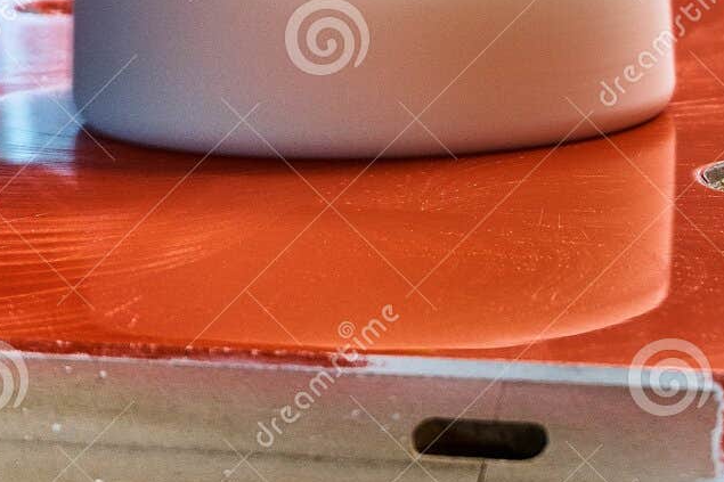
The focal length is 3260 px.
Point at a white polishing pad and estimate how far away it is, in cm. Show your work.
Location: (372, 33)
Opposite edges: (75, 45), (667, 27)
Size in the image = √((667 - 75)² + (45 - 27)²) = 592 px
Real size ≈ 15.0 cm
Depth = focal length × real size / size in the image = 3260 × 15.0 / 592 = 82.6 cm
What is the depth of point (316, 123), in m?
0.823
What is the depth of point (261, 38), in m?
0.817
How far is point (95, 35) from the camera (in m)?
0.844
